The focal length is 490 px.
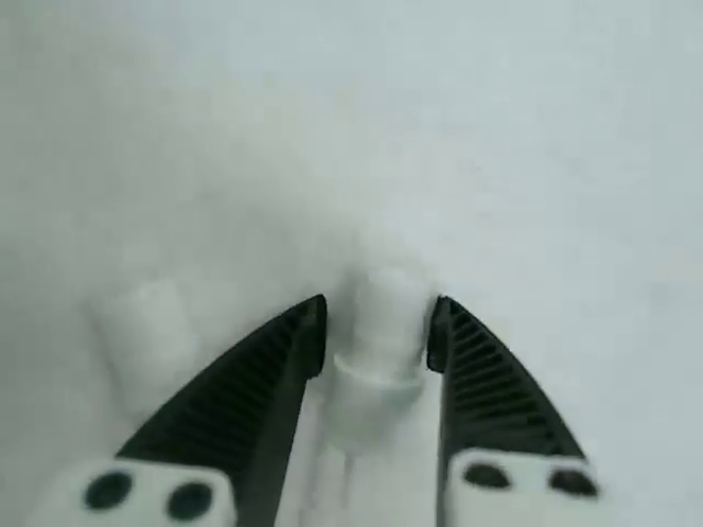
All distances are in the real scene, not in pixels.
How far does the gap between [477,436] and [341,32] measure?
4.22 inches

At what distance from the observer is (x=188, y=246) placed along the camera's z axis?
13.7 cm

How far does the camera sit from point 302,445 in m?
0.15

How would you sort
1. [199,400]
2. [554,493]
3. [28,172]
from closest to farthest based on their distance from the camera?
1. [554,493]
2. [199,400]
3. [28,172]

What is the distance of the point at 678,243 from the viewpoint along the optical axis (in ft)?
0.52

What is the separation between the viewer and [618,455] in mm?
163

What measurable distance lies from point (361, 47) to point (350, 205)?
43 millimetres

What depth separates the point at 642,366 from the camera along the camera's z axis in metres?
0.16

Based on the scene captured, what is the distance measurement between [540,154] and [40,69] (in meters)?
0.14

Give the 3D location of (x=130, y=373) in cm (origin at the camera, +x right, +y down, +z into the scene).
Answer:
(-6.4, 3.1, 13.9)

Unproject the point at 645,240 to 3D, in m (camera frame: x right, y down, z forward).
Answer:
(0.089, -0.007, 0.156)

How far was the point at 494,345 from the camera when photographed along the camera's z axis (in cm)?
11.6

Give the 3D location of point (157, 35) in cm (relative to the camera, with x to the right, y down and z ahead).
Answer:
(-5.2, -5.9, 12.8)

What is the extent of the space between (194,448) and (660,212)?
149 millimetres

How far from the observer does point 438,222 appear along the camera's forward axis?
14.5cm

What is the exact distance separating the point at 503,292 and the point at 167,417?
10.0 cm

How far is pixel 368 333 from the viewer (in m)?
0.14

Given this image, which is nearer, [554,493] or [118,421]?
[554,493]

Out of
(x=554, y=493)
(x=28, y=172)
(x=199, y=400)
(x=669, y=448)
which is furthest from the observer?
(x=669, y=448)

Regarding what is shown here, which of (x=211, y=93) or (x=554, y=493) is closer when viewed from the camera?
(x=554, y=493)

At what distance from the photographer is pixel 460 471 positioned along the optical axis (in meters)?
0.08

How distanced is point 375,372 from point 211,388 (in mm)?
50
